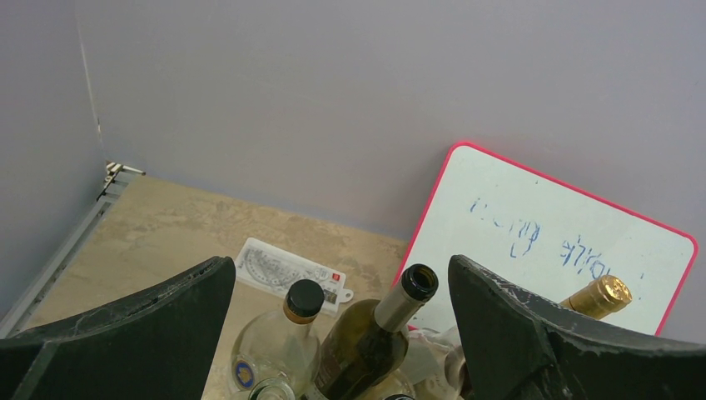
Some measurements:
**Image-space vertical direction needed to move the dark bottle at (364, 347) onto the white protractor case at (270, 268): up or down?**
Up

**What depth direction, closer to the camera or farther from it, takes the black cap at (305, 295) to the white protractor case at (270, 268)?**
Farther

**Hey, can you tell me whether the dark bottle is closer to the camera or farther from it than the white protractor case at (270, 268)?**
Closer

